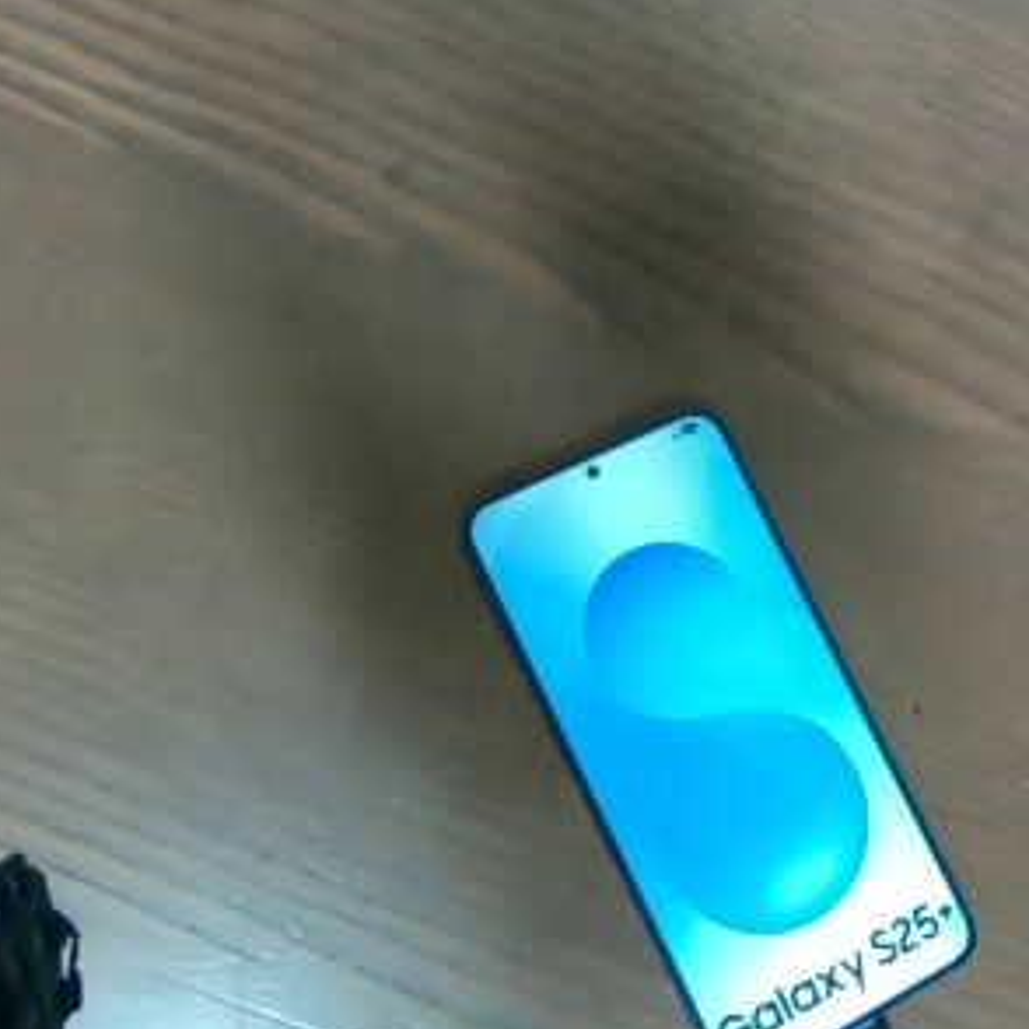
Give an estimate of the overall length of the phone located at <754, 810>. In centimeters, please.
15.6
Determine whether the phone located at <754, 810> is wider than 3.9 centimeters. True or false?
True
